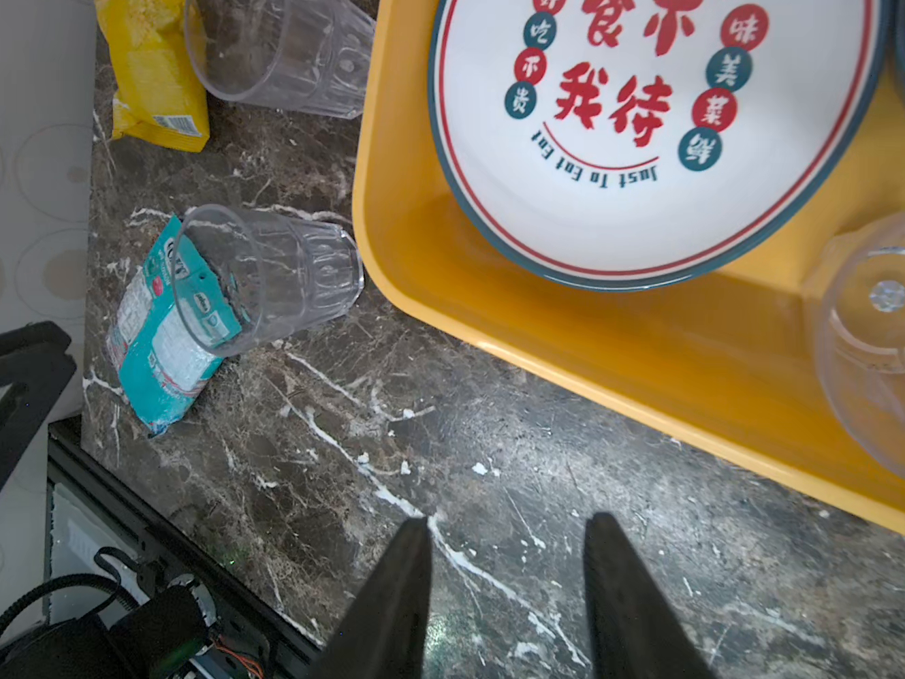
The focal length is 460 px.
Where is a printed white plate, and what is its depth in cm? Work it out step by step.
Position in the image: (660, 31)
Endpoints: (430, 82), (874, 82)
Size in the image = 874 − 430 = 444 px
Physical size ≈ 19.5 cm
Distance from the camera = focal length × physical size / size in the image = 460 × 19.5 / 444 = 20.2 cm
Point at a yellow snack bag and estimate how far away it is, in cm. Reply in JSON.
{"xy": [161, 107], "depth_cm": 37.3}
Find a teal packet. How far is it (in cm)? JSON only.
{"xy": [161, 360], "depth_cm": 40.5}
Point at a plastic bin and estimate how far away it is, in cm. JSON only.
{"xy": [692, 355], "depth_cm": 23.5}
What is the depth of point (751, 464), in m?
0.171
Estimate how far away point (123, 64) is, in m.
0.366
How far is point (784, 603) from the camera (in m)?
0.237
